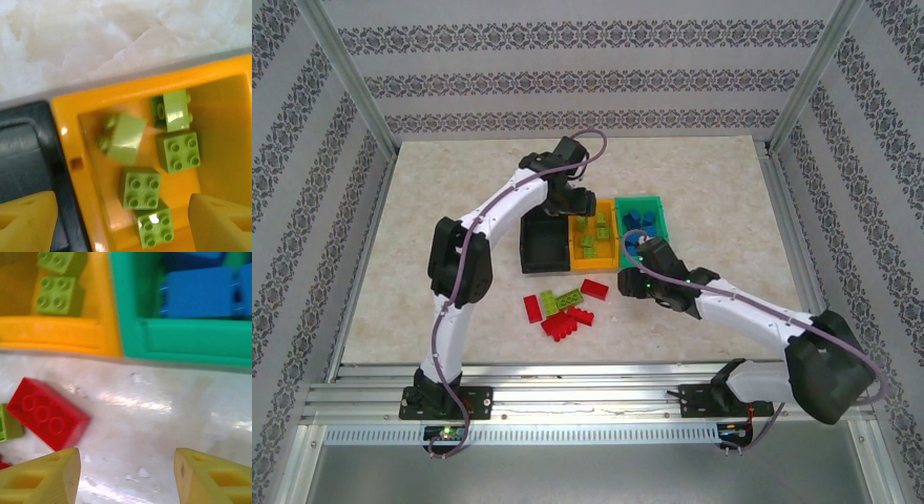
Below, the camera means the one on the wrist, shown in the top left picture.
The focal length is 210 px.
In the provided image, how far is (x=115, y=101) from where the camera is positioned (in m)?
0.107

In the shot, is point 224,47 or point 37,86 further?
point 224,47

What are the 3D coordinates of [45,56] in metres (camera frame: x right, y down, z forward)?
(-0.066, -0.057, 0.167)

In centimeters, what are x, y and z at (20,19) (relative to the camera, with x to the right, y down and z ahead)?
(-8.3, -8.4, 16.0)

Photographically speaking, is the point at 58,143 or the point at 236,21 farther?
the point at 236,21

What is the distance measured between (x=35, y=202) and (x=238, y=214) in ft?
0.244

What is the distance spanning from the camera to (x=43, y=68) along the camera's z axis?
16.8 cm

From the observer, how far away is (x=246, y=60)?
12.2cm

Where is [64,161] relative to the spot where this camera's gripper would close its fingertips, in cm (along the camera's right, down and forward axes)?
(-3.0, -1.7, 1.0)

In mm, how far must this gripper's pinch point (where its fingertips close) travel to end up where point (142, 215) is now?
95

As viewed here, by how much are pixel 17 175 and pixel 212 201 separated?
155mm

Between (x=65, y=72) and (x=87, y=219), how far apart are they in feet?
0.387

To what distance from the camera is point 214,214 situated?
0.072m

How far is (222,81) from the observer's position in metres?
0.139

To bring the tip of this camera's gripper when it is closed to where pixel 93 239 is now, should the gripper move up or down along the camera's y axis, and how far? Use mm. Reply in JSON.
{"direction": "down", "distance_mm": 27}

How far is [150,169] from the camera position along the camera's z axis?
18.7 cm

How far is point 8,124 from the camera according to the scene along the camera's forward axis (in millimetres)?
98

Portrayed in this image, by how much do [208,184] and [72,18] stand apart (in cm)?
18.4

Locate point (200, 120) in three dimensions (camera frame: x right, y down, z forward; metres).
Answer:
(0.062, -0.005, 0.173)

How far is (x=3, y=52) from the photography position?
160 mm

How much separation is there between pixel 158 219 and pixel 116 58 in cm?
14.6

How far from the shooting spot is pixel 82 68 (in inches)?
6.88

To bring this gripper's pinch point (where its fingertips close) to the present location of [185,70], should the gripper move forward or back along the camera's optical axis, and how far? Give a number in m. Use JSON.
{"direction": "forward", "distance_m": 0.021}

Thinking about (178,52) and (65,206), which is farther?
(178,52)

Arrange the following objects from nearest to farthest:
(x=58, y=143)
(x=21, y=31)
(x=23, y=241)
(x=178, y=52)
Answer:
1. (x=23, y=241)
2. (x=58, y=143)
3. (x=21, y=31)
4. (x=178, y=52)

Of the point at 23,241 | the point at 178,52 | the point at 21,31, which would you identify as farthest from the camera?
the point at 178,52
